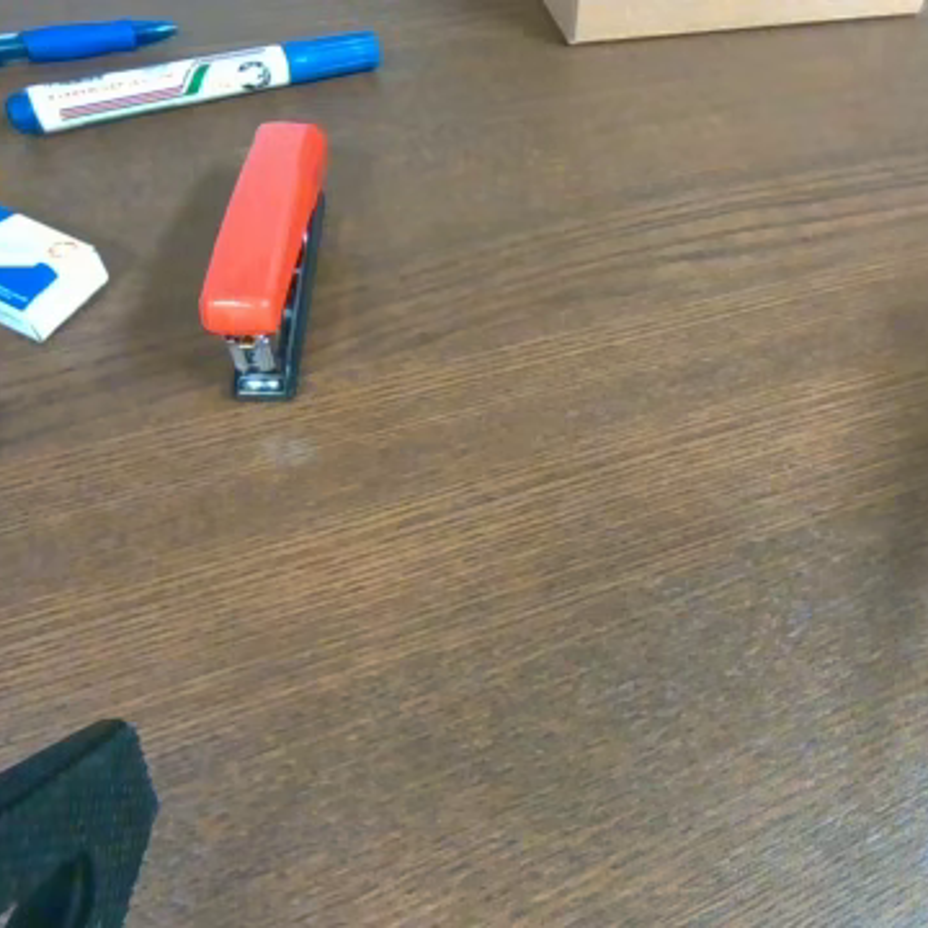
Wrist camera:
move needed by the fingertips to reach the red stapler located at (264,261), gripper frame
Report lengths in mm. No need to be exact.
Left by 81 mm; up by 22 mm; forward by 156 mm
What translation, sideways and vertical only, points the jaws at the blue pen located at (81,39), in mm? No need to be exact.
Left by 193 mm; up by 79 mm
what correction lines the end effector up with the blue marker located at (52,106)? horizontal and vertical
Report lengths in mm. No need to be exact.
Left by 185 mm; up by 57 mm
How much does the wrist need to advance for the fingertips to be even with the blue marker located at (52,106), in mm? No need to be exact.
254 mm
